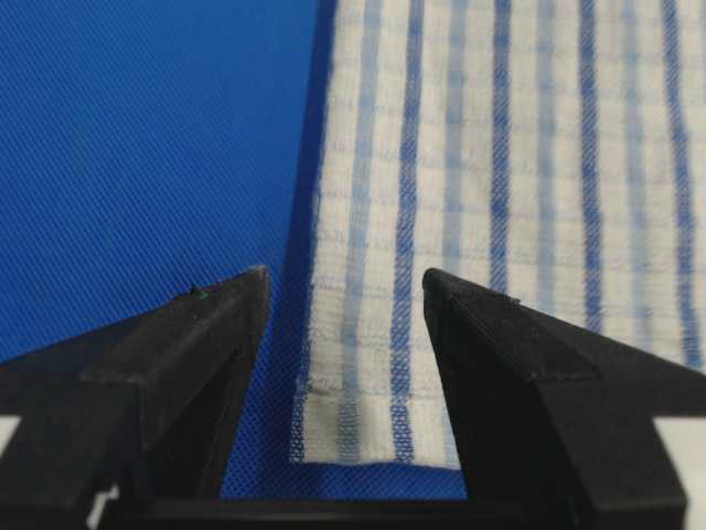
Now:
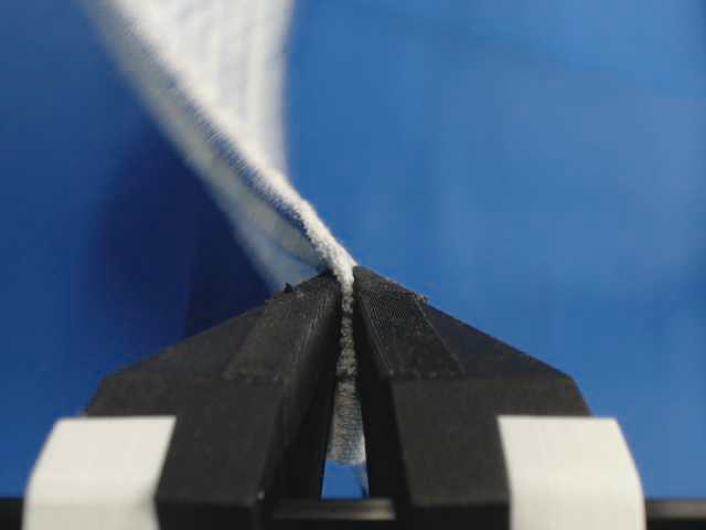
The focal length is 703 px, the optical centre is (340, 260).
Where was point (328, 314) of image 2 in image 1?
on the gripper
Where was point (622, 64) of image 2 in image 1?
out of view
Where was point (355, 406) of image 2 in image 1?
moved
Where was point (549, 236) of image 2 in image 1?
out of view
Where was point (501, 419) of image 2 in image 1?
on the gripper
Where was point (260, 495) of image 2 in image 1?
on the gripper
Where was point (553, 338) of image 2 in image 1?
out of view
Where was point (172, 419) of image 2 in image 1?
on the gripper
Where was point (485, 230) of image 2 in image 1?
out of view
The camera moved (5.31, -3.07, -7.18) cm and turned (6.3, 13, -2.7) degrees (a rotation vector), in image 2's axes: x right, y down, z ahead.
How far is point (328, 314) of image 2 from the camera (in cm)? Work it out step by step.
Match in image 1: it moves with the camera, so can't triangulate
Depth ≈ 12.9 cm
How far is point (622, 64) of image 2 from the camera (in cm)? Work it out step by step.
Match in image 1: out of view, so can't triangulate
Depth ≈ 39.5 cm
